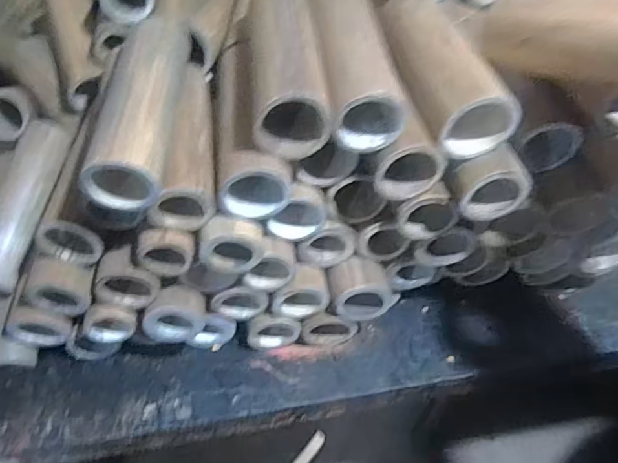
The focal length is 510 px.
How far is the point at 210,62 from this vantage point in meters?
0.503

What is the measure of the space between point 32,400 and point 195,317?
54.8cm

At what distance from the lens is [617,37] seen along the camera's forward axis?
33.0cm

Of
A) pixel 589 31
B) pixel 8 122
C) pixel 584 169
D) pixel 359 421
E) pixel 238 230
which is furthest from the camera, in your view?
pixel 359 421

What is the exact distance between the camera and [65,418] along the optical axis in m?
0.843

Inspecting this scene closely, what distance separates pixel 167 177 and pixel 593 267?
445 mm

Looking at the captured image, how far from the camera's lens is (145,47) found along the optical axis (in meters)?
0.400

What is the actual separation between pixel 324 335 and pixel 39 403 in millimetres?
587

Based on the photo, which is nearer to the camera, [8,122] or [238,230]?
[238,230]

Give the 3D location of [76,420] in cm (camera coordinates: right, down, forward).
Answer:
(-41.0, 33.2, 85.0)

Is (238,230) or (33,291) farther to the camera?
(33,291)

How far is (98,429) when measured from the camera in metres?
0.848

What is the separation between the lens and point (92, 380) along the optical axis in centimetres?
87.1

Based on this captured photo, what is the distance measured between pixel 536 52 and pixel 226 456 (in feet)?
2.772

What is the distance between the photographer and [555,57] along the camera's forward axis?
364 mm

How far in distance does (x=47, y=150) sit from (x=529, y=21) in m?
0.439

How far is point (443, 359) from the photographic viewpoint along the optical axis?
0.541 metres

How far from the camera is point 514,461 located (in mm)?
1021

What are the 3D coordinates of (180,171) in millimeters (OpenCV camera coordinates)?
(-99, -45, 374)

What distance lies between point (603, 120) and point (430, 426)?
2.206 ft

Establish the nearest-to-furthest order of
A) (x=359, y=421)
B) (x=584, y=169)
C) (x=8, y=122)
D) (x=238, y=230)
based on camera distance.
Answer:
(x=238, y=230), (x=584, y=169), (x=8, y=122), (x=359, y=421)

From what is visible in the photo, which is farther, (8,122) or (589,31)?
(8,122)

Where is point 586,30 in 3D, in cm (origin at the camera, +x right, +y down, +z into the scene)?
(16.8, -12.5, 34.3)
